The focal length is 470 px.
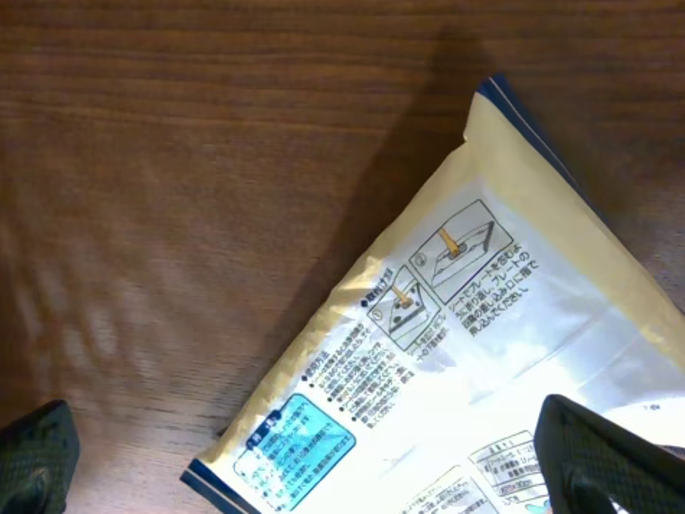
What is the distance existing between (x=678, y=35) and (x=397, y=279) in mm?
113

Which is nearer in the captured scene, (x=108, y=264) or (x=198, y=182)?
(x=198, y=182)

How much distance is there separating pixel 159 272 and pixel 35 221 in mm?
66

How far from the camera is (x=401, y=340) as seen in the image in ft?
0.565

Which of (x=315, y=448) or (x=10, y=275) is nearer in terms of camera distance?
(x=315, y=448)

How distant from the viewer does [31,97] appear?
0.189m

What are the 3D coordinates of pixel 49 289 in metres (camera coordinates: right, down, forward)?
(-0.147, 0.016, 0.224)

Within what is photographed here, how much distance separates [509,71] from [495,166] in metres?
0.041

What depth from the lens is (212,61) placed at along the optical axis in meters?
0.172

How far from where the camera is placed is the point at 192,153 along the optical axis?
0.187 meters

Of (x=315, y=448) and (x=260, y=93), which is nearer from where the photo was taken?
(x=260, y=93)

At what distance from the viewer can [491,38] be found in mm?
156

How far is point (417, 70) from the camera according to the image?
16.3 cm

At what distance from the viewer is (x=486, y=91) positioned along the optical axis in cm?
14.3

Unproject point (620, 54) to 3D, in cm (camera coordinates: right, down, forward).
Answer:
(8.7, -6.4, 15.2)

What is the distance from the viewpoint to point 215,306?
211mm

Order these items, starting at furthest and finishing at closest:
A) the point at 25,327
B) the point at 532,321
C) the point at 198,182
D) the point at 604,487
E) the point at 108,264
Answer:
the point at 25,327 → the point at 108,264 → the point at 198,182 → the point at 532,321 → the point at 604,487

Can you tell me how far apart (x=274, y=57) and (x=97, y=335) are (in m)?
0.162

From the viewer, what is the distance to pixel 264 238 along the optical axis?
0.195 m

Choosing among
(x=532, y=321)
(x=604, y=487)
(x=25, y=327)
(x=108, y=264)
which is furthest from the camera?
(x=25, y=327)

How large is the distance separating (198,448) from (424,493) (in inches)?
4.90

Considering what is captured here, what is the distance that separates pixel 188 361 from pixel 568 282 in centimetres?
17.2

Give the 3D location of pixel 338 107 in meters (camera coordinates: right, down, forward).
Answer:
(-0.002, -0.055, 0.171)
